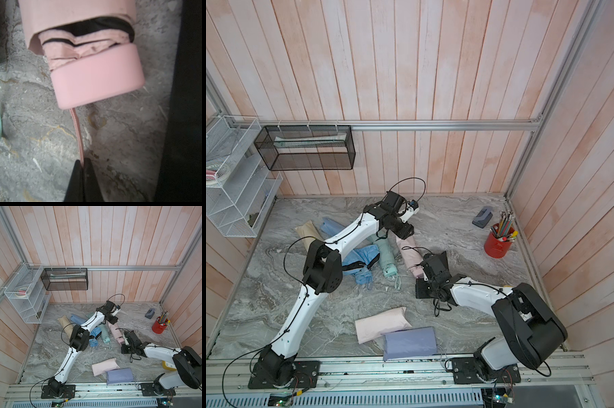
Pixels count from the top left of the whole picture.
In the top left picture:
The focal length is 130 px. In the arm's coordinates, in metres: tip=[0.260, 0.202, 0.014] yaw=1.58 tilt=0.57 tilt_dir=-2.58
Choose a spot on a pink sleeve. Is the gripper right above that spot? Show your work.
Pink sleeve: pixel (76, 8)
Going straight down, the gripper lands at: (87, 163)
Error right in the image ≈ 0.006 m, ignoring height (the point only appears left of the landing spot because of the viewpoint)
Error up in the image ≈ 0.091 m
Image right, in the arm's axes = (cos(yaw), sin(yaw)) = (cos(1.58), sin(1.58)) = (-0.009, 1.000)
Image up, in the arm's axes = (-sin(yaw), cos(yaw)) = (-1.000, -0.009)
Move = error right · image right + error up · image up = 0.006 · (-0.009, 1.000) + 0.091 · (-1.000, -0.009) = (-0.091, 0.005) m
Goal = tip + move = (0.260, 0.202) + (-0.091, 0.005) = (0.169, 0.207) m
Distance to move = √((-0.091)² + 0.005²) = 0.091 m
Lined up (within 0.02 m)? 0.091 ≥ 0.02, so no
